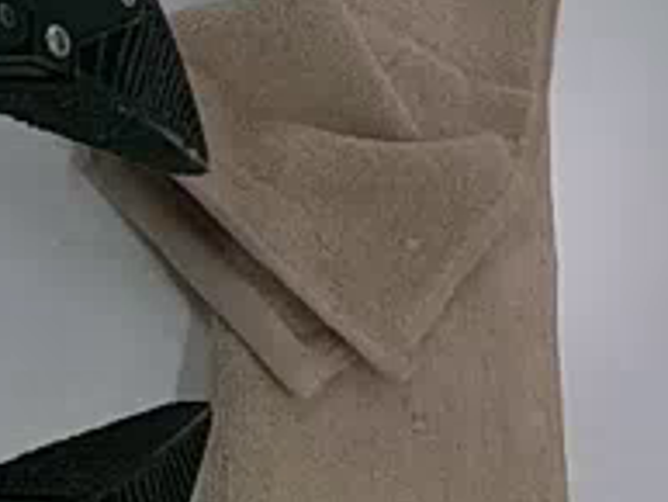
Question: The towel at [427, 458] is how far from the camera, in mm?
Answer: about 313 millimetres

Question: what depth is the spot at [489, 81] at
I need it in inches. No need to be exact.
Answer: about 16 inches

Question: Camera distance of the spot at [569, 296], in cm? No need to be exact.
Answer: about 39 centimetres

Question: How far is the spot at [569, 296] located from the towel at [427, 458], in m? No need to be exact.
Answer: about 0.13 metres

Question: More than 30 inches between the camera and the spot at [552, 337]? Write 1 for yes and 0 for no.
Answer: 0

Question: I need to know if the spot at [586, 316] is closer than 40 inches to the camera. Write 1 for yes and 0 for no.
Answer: 1

